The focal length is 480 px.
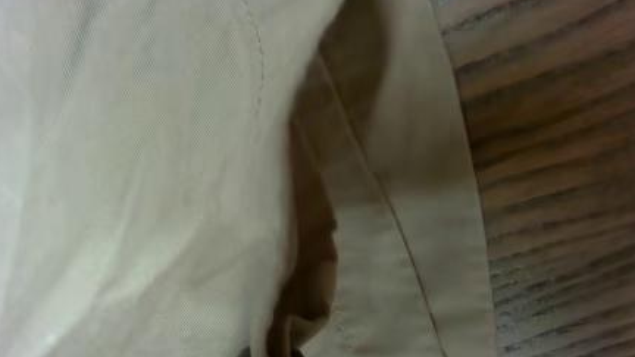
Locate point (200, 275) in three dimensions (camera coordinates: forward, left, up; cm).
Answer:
(14.1, 3.6, -2.9)

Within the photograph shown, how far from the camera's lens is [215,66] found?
0.129 m

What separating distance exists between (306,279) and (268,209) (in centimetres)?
2.2

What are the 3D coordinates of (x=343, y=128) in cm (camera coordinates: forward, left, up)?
(12.6, -0.6, 1.3)

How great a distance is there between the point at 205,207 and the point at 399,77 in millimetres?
64

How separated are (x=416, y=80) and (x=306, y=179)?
3.8 centimetres

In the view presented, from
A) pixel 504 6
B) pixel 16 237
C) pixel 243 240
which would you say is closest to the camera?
pixel 504 6

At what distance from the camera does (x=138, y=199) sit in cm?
14.2

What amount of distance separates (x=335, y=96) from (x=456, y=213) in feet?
0.142

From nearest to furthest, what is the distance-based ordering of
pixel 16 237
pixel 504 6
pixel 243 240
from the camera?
pixel 504 6 → pixel 243 240 → pixel 16 237

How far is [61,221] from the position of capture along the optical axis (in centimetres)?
15.0

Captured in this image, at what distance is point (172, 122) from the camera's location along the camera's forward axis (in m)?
0.135

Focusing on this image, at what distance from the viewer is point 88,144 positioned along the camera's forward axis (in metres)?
0.143

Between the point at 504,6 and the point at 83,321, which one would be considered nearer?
the point at 504,6

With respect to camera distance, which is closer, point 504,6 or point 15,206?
point 504,6

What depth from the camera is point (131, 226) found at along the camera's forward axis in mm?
144

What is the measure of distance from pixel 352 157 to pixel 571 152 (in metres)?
0.051

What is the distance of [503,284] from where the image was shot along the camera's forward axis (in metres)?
0.127

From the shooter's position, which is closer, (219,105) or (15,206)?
(219,105)

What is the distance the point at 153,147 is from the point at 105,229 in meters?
0.034

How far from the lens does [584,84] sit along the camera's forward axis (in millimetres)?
113

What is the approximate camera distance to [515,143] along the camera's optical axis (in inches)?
4.70

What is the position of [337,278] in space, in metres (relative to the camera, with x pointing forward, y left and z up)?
(0.133, -0.005, -0.028)
